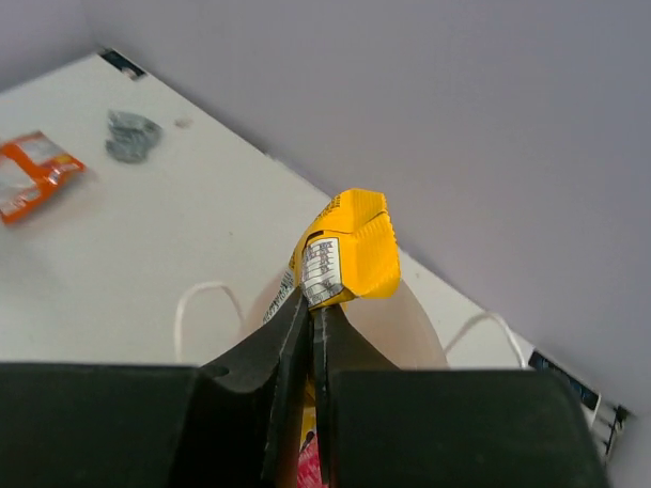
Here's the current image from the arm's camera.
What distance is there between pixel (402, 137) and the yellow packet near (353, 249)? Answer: 46.8 cm
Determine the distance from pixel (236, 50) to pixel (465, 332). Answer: 56.2 cm
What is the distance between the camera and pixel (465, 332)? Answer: 62.8 cm
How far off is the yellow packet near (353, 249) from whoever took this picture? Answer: 13.0 cm
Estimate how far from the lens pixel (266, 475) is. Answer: 6.4 cm
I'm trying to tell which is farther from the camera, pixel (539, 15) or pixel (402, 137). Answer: pixel (402, 137)
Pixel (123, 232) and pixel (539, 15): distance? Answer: 59.7 cm
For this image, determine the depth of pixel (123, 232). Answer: 63.8 cm
